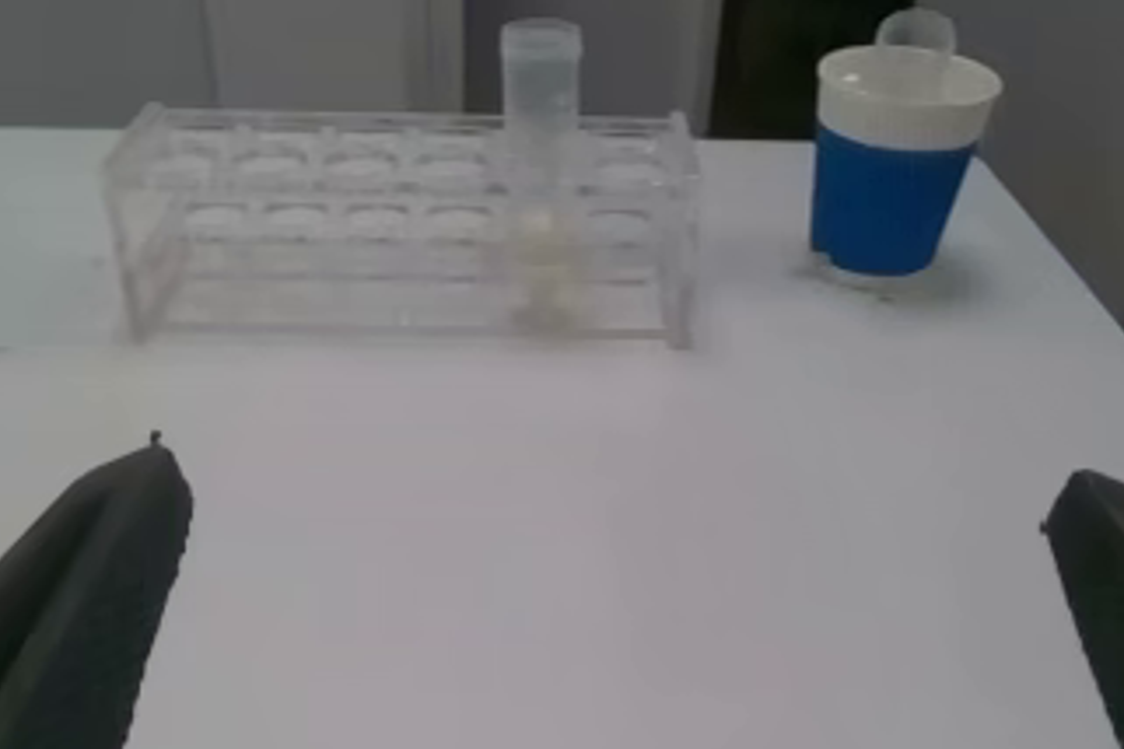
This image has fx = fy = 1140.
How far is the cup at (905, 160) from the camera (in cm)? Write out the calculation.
Actual size ≈ 11.5 cm
Opposite edges: (899, 273), (914, 10)
Apparent size = √((914 − 899)² + (273 − 10)²) = 263 px
Distance = focal length × actual size ÷ apparent size = 1140 × 11.5 ÷ 263 = 49.8 cm
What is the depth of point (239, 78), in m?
1.335
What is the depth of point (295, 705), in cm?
32.7
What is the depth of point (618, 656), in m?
0.343
